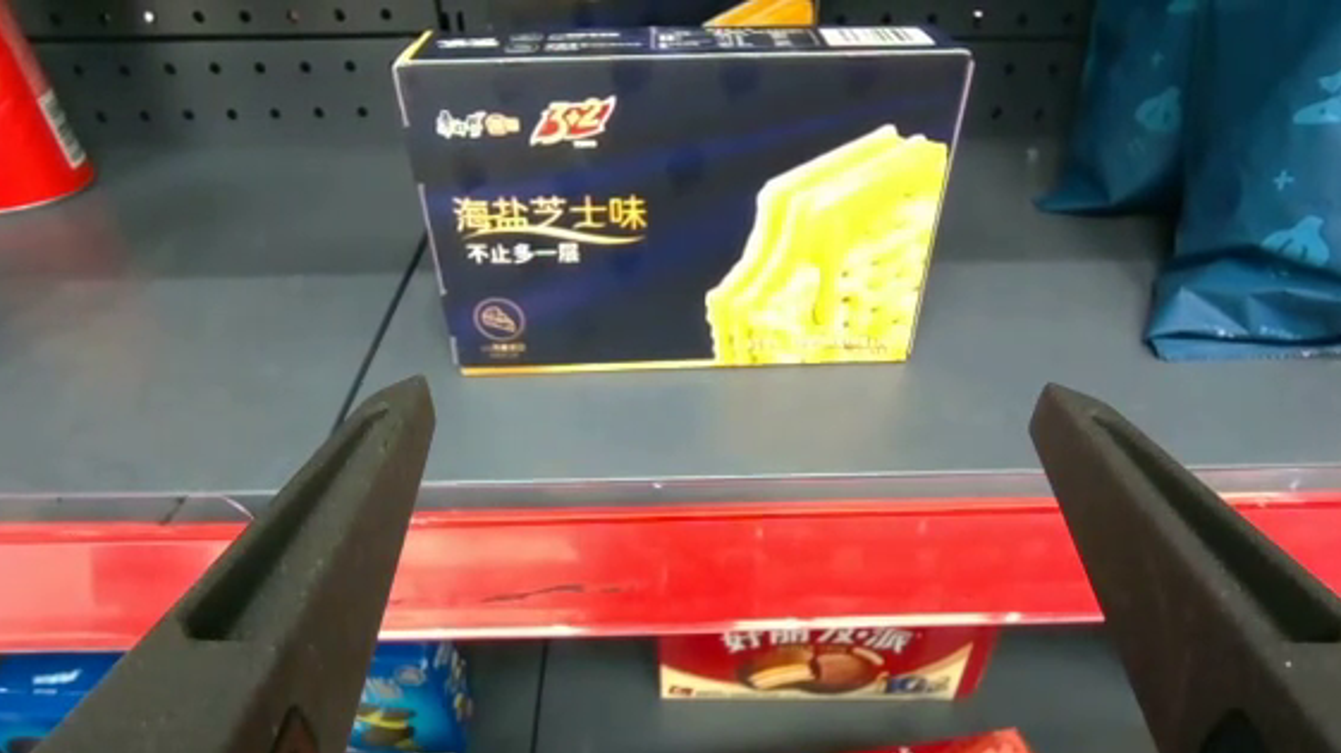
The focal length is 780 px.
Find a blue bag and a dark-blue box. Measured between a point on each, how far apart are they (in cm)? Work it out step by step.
Blue bag: at (1284, 166), depth ≈ 33.0 cm
Dark-blue box: at (687, 204), depth ≈ 30.9 cm
Offset in the image plane ≈ 25.5 cm
Depth offset = 33.0 - 30.9 = 2.1 cm
Distance = √(offset in the image plane² + depth offset²) = √(25.5² + 2.1²) = 25.6 cm
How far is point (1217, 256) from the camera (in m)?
0.357
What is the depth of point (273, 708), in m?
0.076
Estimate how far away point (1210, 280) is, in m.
0.352
